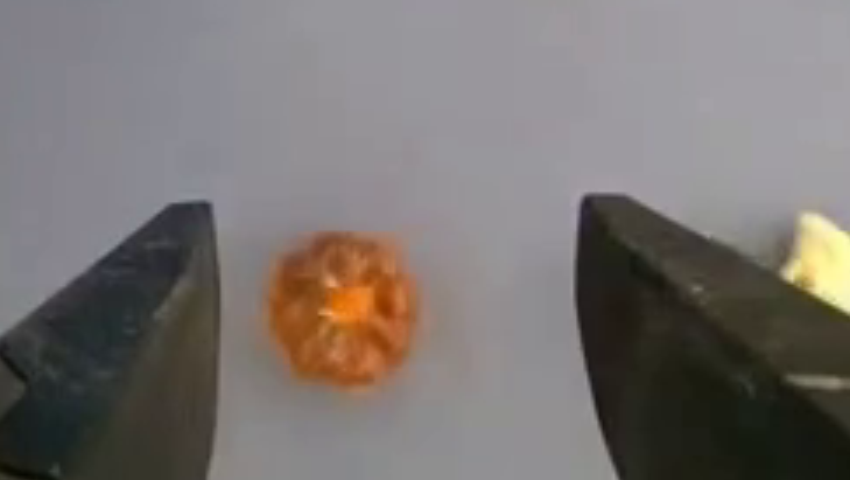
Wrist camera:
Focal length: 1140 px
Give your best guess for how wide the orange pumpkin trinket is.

0.022 m

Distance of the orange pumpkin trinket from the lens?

0.167 m

